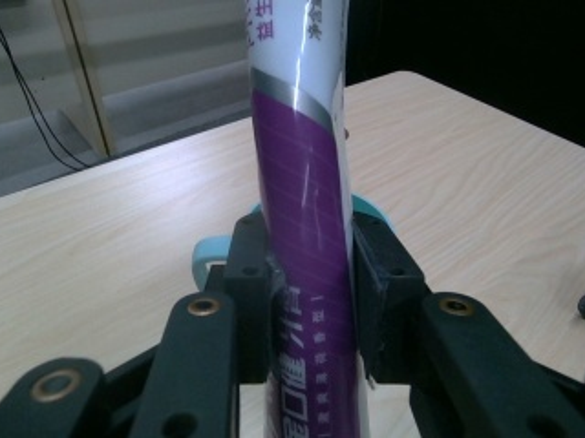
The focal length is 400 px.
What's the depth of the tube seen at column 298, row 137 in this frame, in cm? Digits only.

8.2

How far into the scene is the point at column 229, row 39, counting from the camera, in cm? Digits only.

158.9

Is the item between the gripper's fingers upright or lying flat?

Upright

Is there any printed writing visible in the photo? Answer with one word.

Yes

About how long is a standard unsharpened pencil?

About 19 cm

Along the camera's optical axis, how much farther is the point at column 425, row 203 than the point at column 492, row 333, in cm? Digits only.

34.7

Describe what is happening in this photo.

A dark two-fingered gripper is holding a shiny purple and white tube with printed characters on it. Behind it, a light blue object with a handle, probably a mug, sits on a pale wood-grain table. Some dark cables hang in the background on the left.

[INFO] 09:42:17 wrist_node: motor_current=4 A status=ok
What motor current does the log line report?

4 A

